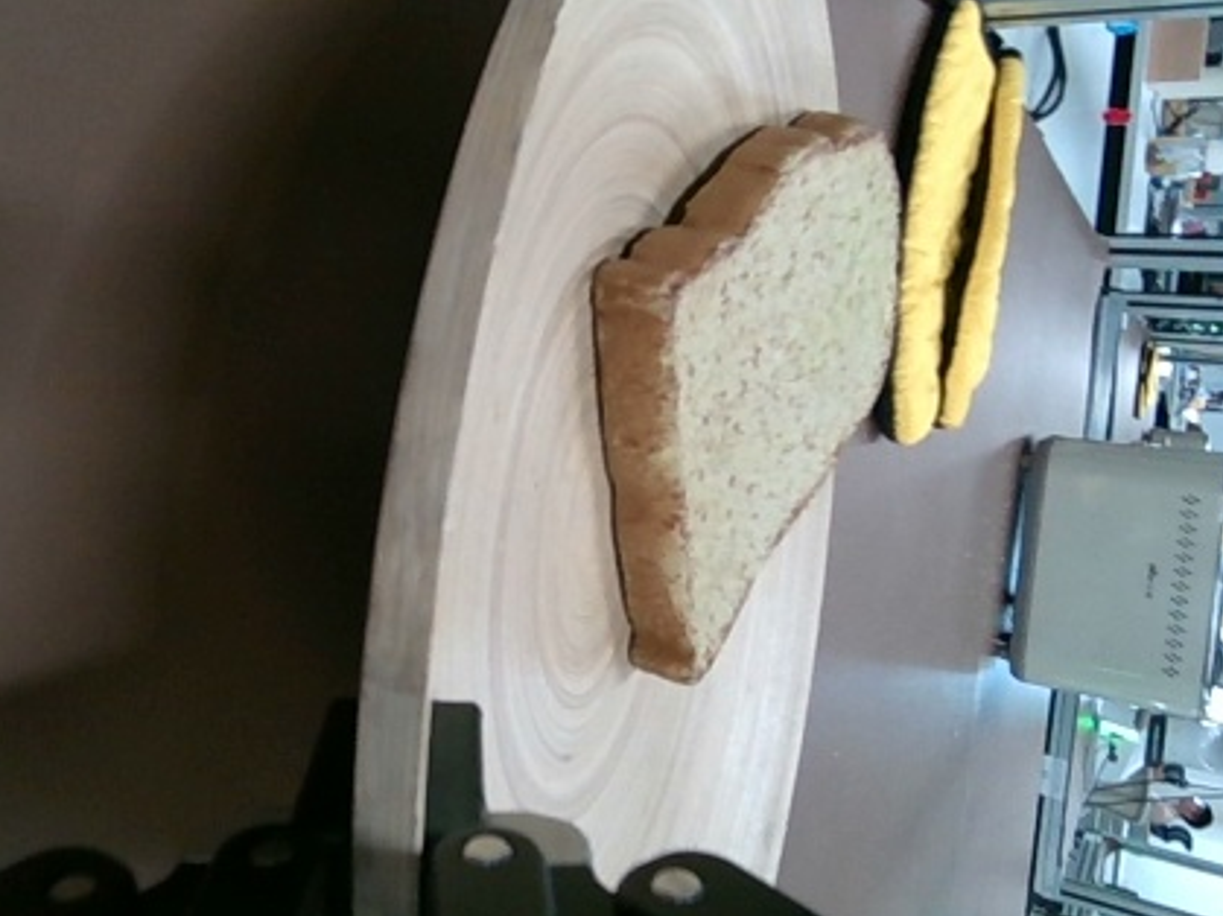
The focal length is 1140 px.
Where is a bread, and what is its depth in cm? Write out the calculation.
Pixel: (757, 374)
Edge pixels: (745, 135), (745, 599)
Apparent size = 599 − 135 = 464 px
True size ≈ 11.7 cm
Distance from the camera = focal length × true size ÷ apparent size = 1140 × 11.7 ÷ 464 = 28.7 cm
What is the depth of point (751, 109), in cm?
28.2
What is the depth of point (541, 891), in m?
0.111
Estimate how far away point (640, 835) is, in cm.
28.3
